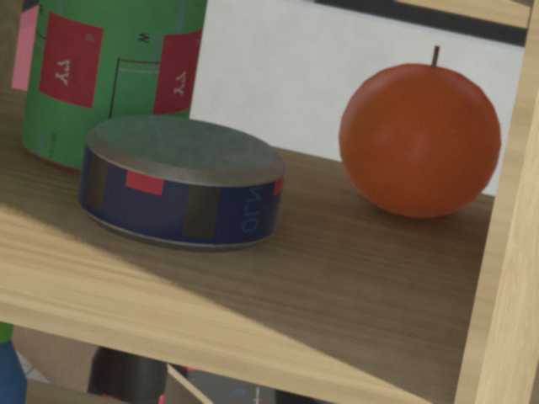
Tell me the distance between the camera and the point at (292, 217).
1.014 m.
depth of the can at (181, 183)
0.934 m.
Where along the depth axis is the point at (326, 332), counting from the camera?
0.882 m.
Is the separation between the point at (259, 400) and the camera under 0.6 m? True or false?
False.
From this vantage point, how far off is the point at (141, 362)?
1.366 m.
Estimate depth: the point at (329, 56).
2.075 m.
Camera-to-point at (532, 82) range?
0.787 m.
